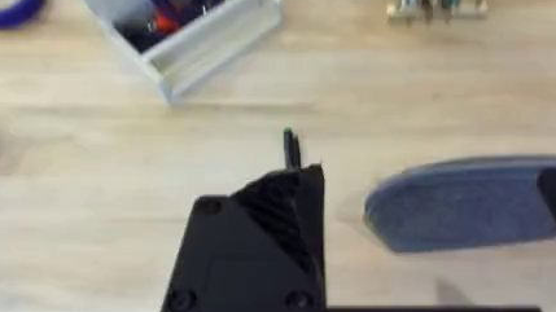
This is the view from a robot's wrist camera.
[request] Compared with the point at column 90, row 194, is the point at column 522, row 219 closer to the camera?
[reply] Yes
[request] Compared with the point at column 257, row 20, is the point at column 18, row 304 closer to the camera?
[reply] Yes
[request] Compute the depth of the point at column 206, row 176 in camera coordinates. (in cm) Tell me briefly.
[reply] 51.1 centimeters or so.
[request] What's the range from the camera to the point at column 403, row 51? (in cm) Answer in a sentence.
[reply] The camera is 56.4 centimeters from the point at column 403, row 51.
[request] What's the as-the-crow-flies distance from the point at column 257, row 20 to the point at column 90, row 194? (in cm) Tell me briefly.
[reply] Estimated: 27.8 centimeters.
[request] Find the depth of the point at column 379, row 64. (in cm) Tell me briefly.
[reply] Around 55.9 centimeters.
